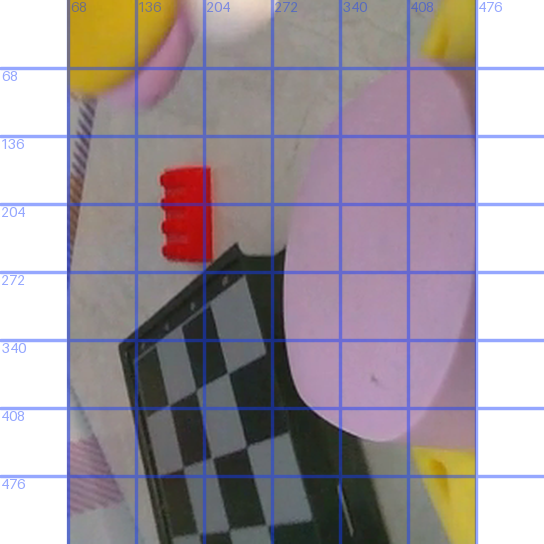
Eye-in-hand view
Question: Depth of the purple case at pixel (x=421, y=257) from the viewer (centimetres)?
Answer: The camera is 5.6 centimetres from the purple case at pixel (x=421, y=257).

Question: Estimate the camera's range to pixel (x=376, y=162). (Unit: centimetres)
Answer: The depth is 6.4 centimetres.

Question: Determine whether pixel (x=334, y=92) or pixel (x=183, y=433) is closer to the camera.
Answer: That would be pixel (x=334, y=92).

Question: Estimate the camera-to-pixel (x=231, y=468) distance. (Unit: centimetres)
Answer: Estimated at 35.8 centimetres.

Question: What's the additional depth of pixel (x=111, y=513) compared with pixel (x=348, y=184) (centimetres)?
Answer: It's 54.8 centimetres farther away.

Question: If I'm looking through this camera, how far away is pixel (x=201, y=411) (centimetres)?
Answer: Looks like 38.1 centimetres.

